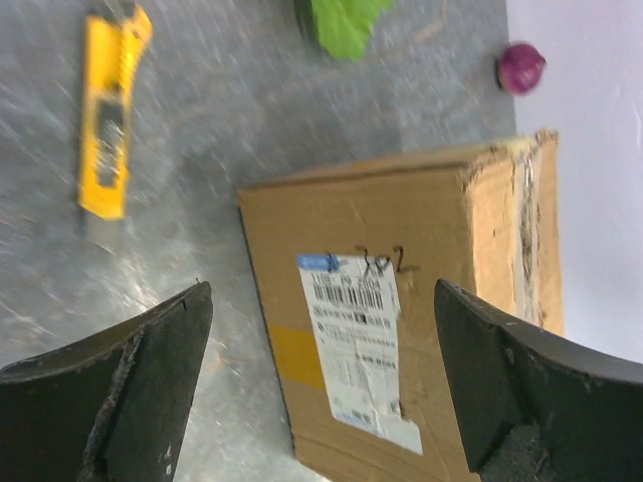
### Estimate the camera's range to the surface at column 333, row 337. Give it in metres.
approx. 0.266 metres

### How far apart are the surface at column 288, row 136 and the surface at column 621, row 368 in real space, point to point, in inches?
approx. 11.6 inches

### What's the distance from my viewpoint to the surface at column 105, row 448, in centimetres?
approx. 7.8 centimetres

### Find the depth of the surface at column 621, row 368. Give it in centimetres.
approx. 7.0 centimetres

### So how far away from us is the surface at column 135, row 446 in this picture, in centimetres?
approx. 9.0 centimetres

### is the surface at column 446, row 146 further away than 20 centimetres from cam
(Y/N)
Y

